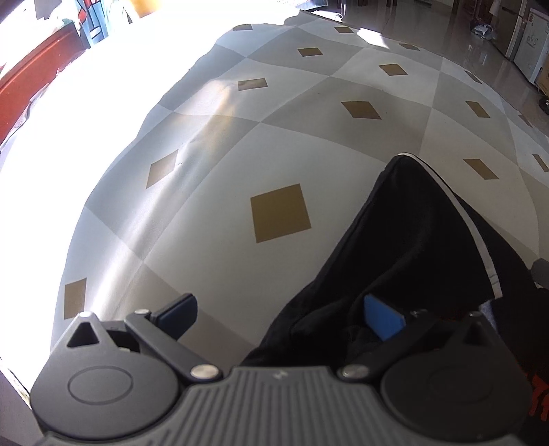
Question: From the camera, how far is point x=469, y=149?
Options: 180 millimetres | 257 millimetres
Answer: 257 millimetres

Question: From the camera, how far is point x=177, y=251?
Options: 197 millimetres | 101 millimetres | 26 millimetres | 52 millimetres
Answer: 197 millimetres

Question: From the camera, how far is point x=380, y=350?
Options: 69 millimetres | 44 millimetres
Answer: 69 millimetres

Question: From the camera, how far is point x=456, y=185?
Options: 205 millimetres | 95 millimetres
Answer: 205 millimetres

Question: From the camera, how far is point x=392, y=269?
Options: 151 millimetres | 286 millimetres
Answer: 151 millimetres

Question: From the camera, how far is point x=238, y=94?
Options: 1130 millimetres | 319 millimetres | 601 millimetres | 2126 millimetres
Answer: 319 millimetres

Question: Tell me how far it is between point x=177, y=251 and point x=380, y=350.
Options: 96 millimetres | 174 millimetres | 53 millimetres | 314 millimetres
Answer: 174 millimetres

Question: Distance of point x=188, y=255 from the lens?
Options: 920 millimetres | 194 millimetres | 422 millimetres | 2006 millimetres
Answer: 194 millimetres

